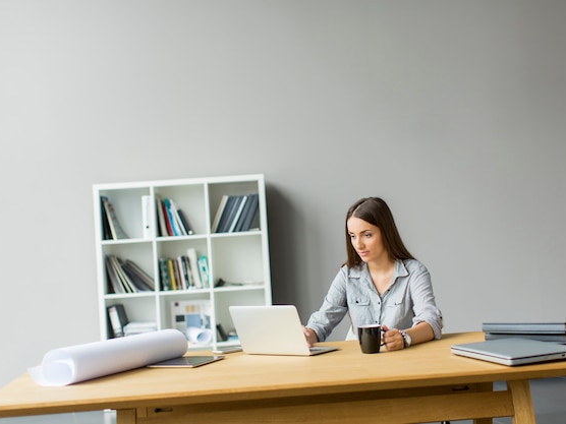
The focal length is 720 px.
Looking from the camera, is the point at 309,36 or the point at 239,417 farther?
the point at 309,36

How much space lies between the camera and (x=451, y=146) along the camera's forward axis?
5.20 meters

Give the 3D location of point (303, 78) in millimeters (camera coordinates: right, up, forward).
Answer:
(149, 953, 5151)

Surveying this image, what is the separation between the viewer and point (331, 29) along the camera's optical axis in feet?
17.0

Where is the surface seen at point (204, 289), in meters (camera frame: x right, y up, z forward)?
(-0.50, -0.49, 4.61)

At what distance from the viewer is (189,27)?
16.8ft

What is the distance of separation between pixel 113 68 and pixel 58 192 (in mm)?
953

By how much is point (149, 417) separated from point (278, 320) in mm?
535

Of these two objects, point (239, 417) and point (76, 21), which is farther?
point (76, 21)

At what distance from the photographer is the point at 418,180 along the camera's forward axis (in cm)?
517

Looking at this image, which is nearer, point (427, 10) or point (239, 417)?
point (239, 417)

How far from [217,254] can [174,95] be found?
1.18 metres

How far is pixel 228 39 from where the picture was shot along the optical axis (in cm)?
514

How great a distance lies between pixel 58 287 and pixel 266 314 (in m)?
3.03

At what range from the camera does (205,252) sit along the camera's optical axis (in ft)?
16.1

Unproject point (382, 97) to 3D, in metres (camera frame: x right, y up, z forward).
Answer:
(0.71, 0.83, 5.18)

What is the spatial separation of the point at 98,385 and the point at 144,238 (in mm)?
2634

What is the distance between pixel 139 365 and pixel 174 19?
3.40 m

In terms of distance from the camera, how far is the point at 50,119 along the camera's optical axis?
5055 millimetres

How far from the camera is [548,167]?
17.2ft

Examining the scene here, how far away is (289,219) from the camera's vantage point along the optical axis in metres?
5.08
